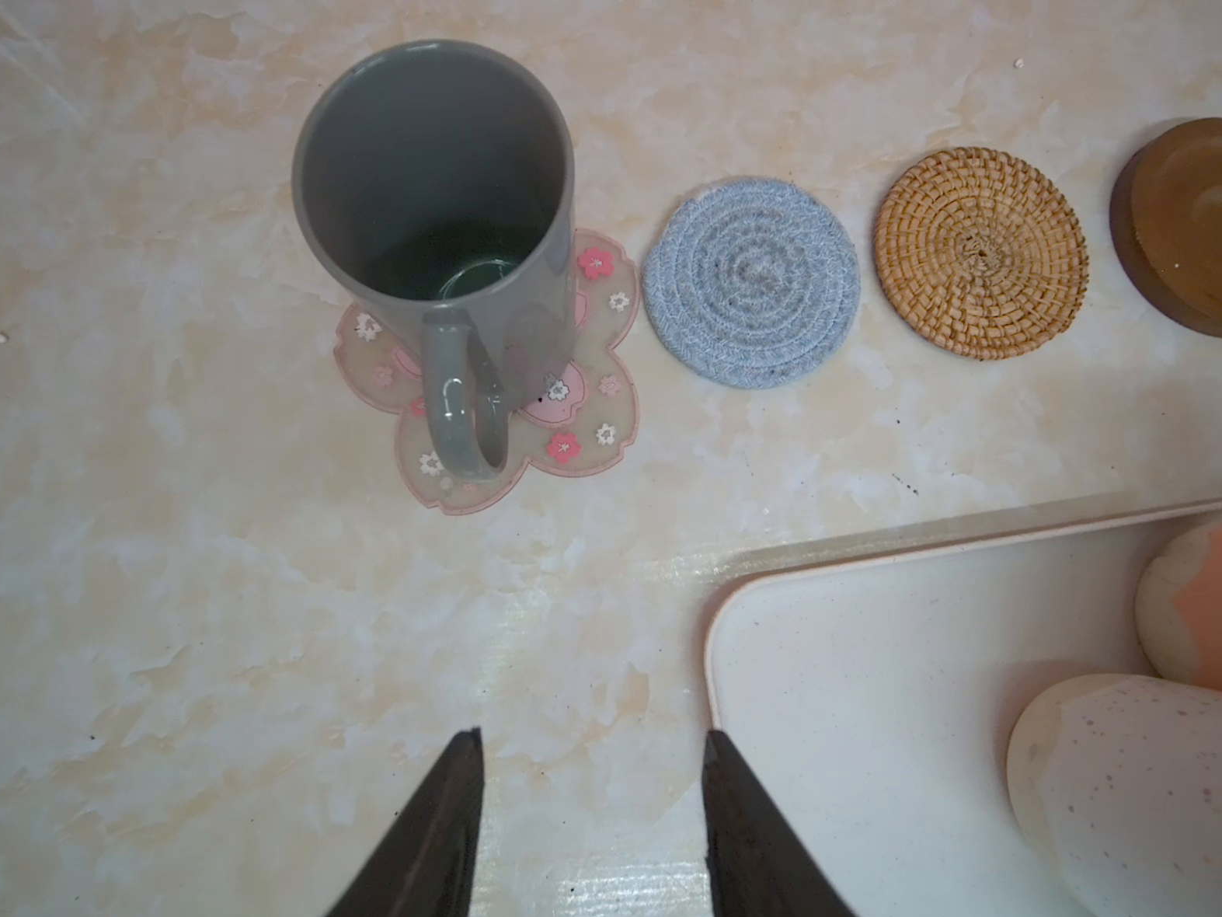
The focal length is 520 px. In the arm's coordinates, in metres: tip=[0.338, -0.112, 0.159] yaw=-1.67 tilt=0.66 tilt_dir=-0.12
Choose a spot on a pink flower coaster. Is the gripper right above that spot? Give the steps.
Pink flower coaster: pixel (573, 432)
Spot straight below the gripper: (589, 642)
Offset right in the picture ≈ -0.007 m
Offset up in the picture ≈ 0.093 m
Picture right, in the arm's axes = (cos(yaw), sin(yaw)) = (cos(-1.67), sin(-1.67)) = (-0.099, -0.995)
Picture up, in the arm's axes = (-sin(yaw), cos(yaw)) = (0.995, -0.099)
Move = offset right · picture right + offset up · picture up = -0.007 · (-0.099, -0.995) + 0.093 · (0.995, -0.099) = (0.093, -0.002) m
Goal = tip + move = (0.338, -0.112) + (0.093, -0.002) = (0.431, -0.114) m
Length of the move = √(0.093² + (-0.002)²) = 0.093 m
Lined up (within 0.02 m)? 0.093 ≥ 0.02, so no
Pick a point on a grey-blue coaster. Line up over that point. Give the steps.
Grey-blue coaster: pixel (750, 270)
Spot straight below the gripper: (589, 642)
Offset right in the picture ≈ 0.082 m
Offset up in the picture ≈ 0.169 m
Picture right, in the arm's axes = (cos(yaw), sin(yaw)) = (cos(-1.67), sin(-1.67)) = (-0.099, -0.995)
Picture up, in the arm's axes = (-sin(yaw), cos(yaw)) = (0.995, -0.099)
Move = offset right · picture right + offset up · picture up = 0.082 · (-0.099, -0.995) + 0.169 · (0.995, -0.099) = (0.160, -0.098) m
Goal = tip + move = (0.338, -0.112) + (0.160, -0.098) = (0.498, -0.210) m
Length of the move = √(0.160² + (-0.098)²) = 0.188 m
Lined up already (within 0.02 m)? 0.188 ≥ 0.02, so no
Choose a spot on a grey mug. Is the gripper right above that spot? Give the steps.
Grey mug: pixel (433, 183)
Spot straight below the gripper: (589, 642)
Offset right in the picture ≈ -0.060 m
Offset up in the picture ≈ 0.168 m
Picture right, in the arm's axes = (cos(yaw), sin(yaw)) = (cos(-1.67), sin(-1.67)) = (-0.099, -0.995)
Picture up, in the arm's axes = (-sin(yaw), cos(yaw)) = (0.995, -0.099)
Move = offset right · picture right + offset up · picture up = -0.060 · (-0.099, -0.995) + 0.168 · (0.995, -0.099) = (0.173, 0.043) m
Goal = tip + move = (0.338, -0.112) + (0.173, 0.043) = (0.511, -0.069) m
Length of the move = √(0.173² + 0.043²) = 0.178 m
Lined up (within 0.02 m)? 0.178 ≥ 0.02, so no
